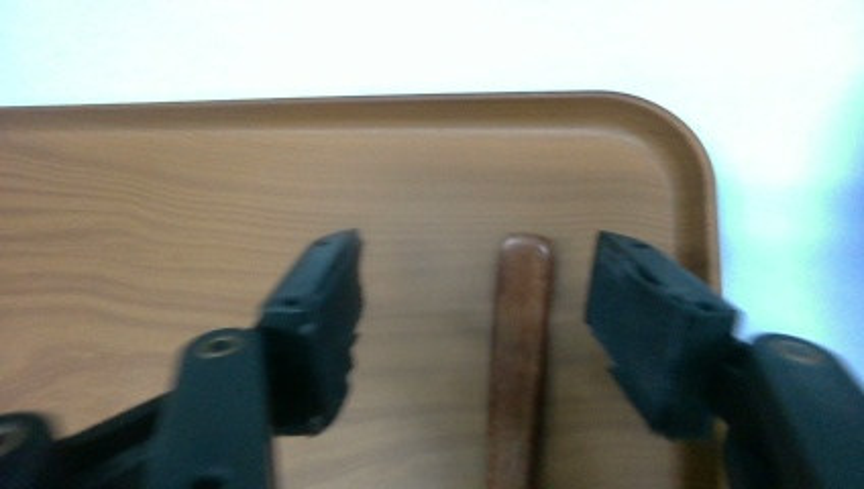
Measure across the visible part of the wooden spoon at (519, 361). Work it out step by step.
Physical size: about 1.7 cm
Endpoints: (489, 359), (548, 364)
Apparent size = sqrt((548 - 489)^2 + (364 - 359)^2) = 59 px
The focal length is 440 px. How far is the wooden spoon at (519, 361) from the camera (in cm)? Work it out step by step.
Distance from the camera = focal length * physical size / apparent size = 440 * 1.7 / 59 = 12.7 cm
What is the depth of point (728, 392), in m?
0.070
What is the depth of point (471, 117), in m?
0.167
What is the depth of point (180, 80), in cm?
22.9
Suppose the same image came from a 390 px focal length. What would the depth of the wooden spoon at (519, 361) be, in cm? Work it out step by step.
Distance from the camera = focal length * physical size / apparent size = 390 * 1.7 / 59 = 11.2 cm
